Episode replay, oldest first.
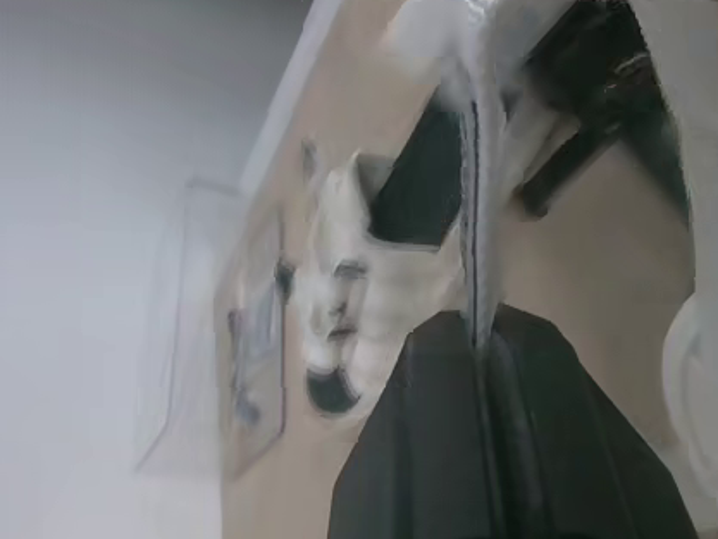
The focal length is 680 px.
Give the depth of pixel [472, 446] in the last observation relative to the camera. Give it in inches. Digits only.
2.5
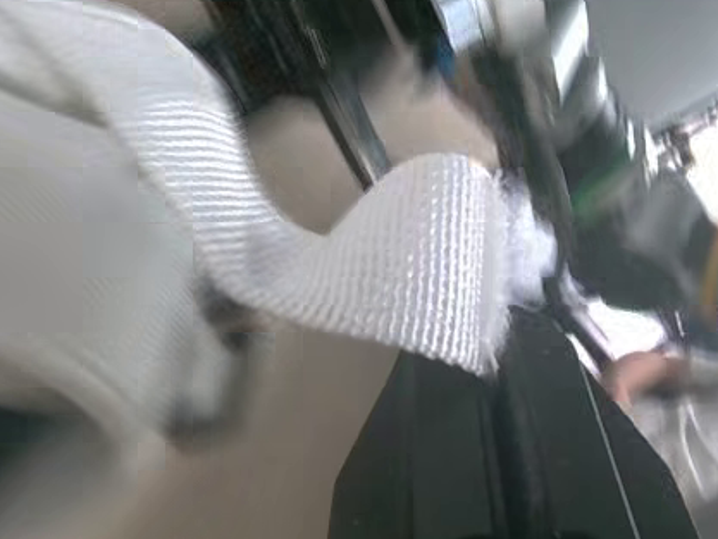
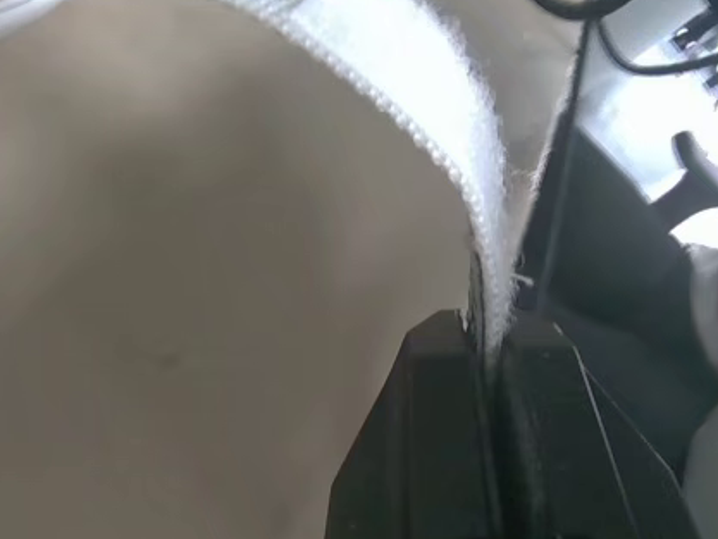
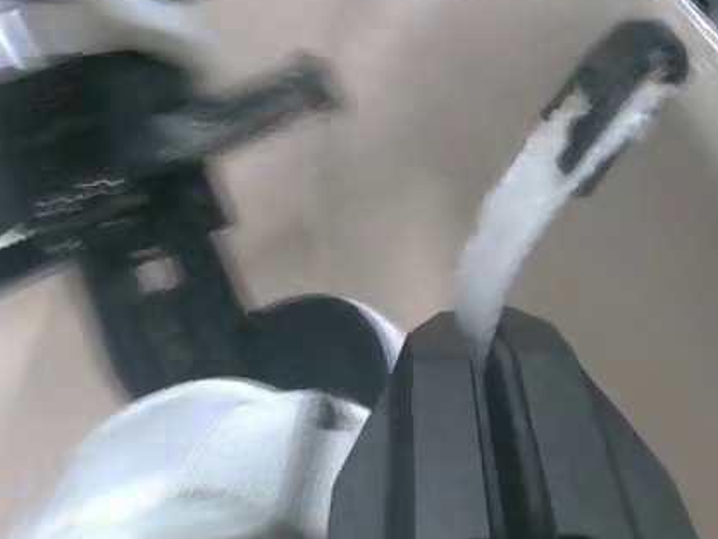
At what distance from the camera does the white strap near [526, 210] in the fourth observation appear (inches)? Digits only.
2.9
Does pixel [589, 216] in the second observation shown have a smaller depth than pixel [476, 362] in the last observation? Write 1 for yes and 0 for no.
0
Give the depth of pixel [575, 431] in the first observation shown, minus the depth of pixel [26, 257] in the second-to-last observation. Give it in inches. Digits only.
-1.8
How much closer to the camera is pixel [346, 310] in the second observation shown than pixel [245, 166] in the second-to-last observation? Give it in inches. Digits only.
3.0
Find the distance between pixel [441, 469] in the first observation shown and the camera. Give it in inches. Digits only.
2.4
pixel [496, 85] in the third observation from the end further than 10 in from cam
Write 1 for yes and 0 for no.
0
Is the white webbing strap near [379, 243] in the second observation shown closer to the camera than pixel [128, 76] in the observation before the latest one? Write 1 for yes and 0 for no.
1
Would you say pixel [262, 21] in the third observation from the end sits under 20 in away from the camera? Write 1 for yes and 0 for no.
1
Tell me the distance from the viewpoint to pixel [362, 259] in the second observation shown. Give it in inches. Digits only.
3.0
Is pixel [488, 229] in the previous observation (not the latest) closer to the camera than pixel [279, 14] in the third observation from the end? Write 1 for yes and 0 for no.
1
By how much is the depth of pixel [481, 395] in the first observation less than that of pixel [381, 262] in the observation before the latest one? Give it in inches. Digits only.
3.5
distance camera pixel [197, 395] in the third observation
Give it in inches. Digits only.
4.5
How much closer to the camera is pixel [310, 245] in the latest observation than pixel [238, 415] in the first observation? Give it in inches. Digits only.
16.8
